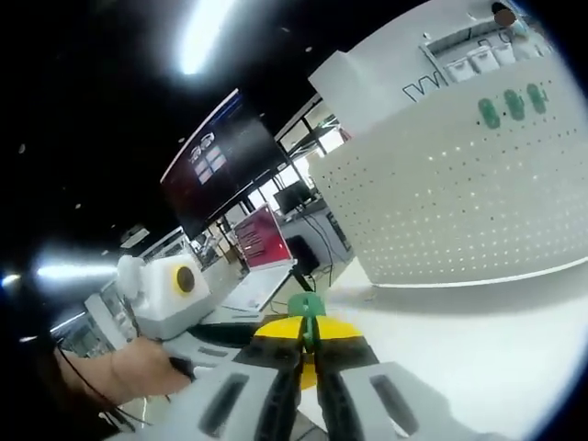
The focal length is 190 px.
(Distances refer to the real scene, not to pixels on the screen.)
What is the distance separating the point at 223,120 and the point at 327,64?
261.2 cm

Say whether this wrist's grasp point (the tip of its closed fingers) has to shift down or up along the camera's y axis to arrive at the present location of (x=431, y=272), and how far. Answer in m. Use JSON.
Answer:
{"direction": "down", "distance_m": 0.048}

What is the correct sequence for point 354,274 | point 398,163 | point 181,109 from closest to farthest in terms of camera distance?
point 398,163
point 354,274
point 181,109

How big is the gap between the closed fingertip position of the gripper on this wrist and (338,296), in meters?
0.48

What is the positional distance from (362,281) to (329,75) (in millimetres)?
2909

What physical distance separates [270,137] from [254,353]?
23.74 inches

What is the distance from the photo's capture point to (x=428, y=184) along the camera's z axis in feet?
0.90

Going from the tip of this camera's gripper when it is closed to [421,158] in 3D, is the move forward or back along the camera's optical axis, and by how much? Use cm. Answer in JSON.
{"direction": "forward", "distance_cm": 13.3}

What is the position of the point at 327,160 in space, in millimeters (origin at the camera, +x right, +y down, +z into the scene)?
(46, -139, 394)

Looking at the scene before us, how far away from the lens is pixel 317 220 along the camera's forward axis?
2.52 meters

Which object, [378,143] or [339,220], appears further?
[339,220]

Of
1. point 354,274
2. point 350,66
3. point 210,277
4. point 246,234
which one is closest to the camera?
point 354,274

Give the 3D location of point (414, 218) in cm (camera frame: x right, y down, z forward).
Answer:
(20.6, -1.4, 32.7)

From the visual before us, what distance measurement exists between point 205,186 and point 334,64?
2.72 m

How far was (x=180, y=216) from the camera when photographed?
2.516 ft

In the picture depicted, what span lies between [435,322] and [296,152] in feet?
15.43

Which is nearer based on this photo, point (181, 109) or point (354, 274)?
point (354, 274)

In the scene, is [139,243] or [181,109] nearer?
[181,109]

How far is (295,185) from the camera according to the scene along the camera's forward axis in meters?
3.11

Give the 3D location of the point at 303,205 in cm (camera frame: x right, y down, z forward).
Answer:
(-3.5, -32.5, 308.8)

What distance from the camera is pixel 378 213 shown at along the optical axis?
1.246 feet

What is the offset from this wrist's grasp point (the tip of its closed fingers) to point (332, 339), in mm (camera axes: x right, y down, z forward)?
(1, -4, -51)

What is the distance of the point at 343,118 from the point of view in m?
2.50

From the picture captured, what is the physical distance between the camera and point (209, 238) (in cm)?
440.8

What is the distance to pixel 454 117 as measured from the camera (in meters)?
0.18

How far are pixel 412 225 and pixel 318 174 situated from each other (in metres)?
0.23

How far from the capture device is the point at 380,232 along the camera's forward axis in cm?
40.2
